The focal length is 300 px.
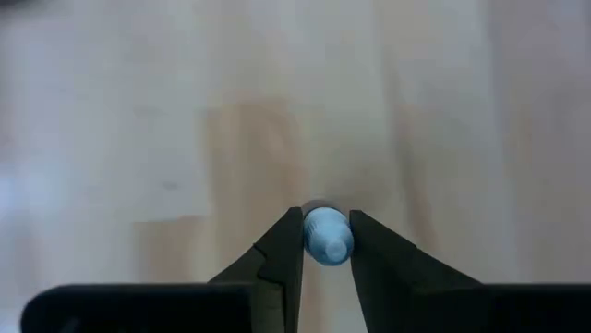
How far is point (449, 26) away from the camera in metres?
0.13

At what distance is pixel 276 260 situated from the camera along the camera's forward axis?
68 millimetres

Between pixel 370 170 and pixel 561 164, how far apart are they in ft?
0.28

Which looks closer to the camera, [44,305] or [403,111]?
[44,305]

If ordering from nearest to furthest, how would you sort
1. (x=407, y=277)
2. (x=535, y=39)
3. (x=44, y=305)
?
(x=44, y=305)
(x=407, y=277)
(x=535, y=39)

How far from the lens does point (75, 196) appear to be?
0.14 m

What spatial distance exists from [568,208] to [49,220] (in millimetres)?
241

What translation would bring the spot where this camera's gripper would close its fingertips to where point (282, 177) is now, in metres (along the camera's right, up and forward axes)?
(-0.017, 0.015, 0.028)

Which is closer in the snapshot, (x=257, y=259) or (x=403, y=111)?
(x=257, y=259)

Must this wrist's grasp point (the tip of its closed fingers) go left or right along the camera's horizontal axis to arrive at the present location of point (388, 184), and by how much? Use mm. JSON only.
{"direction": "right", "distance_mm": 31}

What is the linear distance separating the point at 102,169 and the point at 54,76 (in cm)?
5.1

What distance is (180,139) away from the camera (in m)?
0.14

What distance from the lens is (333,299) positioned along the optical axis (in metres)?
0.14

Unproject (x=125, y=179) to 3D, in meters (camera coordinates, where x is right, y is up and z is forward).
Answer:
(-0.082, -0.005, 0.141)

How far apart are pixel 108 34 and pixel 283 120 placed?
0.09m

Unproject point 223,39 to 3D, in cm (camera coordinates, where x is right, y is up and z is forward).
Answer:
(-3.5, 6.0, 13.8)

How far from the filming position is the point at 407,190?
0.440 feet

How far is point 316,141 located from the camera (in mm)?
136

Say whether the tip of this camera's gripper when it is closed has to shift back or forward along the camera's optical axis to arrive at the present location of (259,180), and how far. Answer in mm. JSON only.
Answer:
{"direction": "forward", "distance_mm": 28}

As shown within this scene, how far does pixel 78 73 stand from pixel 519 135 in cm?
20.6

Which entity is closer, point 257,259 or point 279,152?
point 257,259

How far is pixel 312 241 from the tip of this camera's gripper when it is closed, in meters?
0.02

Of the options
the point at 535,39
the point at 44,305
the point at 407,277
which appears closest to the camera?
the point at 44,305

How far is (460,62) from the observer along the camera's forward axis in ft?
0.43

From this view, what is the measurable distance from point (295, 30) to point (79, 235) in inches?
5.56

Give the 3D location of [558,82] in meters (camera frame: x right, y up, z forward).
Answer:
(0.114, 0.038, 0.130)

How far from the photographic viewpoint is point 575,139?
0.426 feet
